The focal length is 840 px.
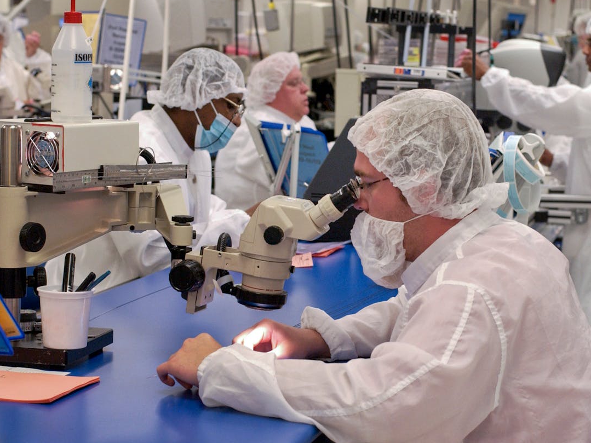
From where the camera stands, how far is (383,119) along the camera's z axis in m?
1.32

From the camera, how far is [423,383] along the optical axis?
1118 mm

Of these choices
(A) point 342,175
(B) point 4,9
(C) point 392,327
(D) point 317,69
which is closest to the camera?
(C) point 392,327

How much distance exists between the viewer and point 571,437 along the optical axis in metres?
1.24

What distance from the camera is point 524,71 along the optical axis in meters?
3.81

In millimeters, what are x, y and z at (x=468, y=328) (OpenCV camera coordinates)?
(238, 148, 1143)

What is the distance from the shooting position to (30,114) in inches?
150

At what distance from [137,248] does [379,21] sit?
1.38 metres

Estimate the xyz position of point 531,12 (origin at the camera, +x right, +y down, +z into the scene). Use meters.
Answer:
(3.02, -2.67, 10.59)

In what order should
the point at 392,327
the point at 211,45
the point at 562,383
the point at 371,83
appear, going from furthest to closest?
the point at 211,45, the point at 371,83, the point at 392,327, the point at 562,383

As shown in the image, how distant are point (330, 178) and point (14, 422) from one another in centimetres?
146

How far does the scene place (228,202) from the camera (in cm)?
350

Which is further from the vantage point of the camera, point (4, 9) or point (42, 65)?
point (4, 9)

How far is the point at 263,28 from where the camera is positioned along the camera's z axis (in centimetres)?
675

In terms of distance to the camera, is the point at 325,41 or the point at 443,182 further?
the point at 325,41

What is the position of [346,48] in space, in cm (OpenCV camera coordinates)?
(38, -128, 619)

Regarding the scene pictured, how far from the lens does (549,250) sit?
135 centimetres

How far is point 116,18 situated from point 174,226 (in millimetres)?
2089

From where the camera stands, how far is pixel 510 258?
1.25 metres

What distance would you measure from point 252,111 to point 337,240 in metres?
1.58

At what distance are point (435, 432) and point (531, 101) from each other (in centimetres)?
235

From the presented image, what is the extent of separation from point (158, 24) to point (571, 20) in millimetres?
4672

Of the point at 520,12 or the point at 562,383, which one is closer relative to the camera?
the point at 562,383
